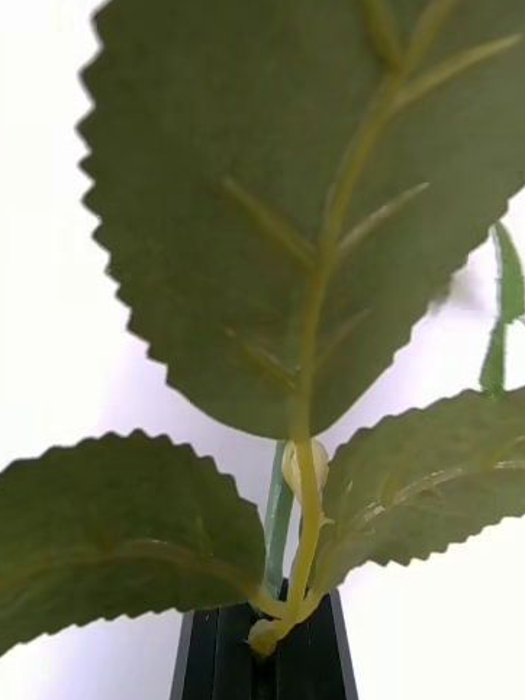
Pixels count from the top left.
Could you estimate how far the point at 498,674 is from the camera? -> 25.7 centimeters
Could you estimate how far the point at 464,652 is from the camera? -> 26.0 centimeters
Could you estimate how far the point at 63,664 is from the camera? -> 33.3 centimeters
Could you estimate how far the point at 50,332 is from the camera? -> 31.6 centimeters
